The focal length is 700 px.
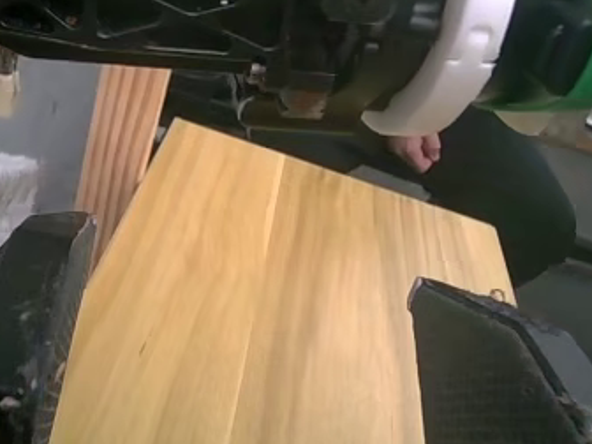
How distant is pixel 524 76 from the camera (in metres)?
0.142

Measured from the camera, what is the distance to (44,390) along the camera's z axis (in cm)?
6.1

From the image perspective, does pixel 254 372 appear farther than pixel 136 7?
Yes

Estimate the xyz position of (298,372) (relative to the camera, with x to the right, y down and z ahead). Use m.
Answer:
(0.001, 0.087, 0.401)

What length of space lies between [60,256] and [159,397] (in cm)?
31.3

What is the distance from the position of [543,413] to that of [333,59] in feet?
0.253

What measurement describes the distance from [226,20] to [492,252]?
0.442 meters

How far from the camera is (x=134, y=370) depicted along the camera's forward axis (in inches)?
15.05

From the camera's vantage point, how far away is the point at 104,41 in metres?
0.115

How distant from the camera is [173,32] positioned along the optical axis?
0.117m

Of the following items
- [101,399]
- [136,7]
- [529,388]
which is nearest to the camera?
[529,388]

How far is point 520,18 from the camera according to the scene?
136mm

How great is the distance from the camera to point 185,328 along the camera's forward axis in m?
0.418

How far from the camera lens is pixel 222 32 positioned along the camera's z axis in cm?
12.0

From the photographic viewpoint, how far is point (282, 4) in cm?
11.9

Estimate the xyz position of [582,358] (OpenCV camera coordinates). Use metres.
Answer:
(0.030, 0.015, 0.078)

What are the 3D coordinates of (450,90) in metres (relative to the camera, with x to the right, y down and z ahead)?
(0.029, -0.025, 0.135)

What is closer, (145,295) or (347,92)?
(347,92)

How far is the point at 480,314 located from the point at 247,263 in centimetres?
39.7

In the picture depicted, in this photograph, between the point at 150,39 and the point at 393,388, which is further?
the point at 393,388

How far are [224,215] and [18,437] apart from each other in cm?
46.8

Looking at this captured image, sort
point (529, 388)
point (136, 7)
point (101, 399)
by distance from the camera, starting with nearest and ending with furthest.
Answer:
point (529, 388), point (136, 7), point (101, 399)

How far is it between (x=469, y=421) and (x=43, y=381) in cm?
5.0
